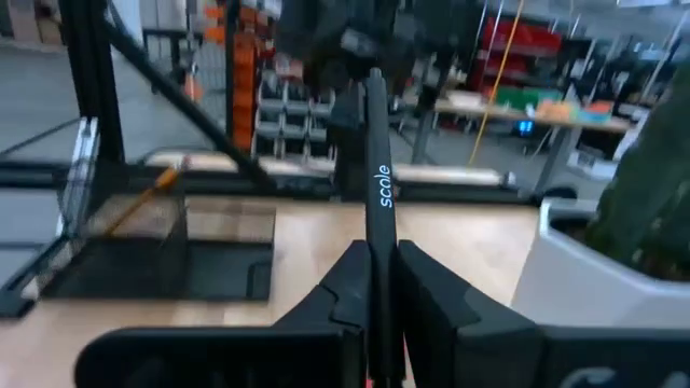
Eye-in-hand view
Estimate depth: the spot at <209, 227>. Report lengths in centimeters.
around 44.8 centimeters
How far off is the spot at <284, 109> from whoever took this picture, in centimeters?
around 208.3 centimeters
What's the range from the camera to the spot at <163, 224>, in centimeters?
around 37.6 centimeters
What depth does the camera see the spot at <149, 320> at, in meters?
around 0.313 meters
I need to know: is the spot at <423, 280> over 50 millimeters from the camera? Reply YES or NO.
YES
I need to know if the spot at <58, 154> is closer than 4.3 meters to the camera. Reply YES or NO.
YES
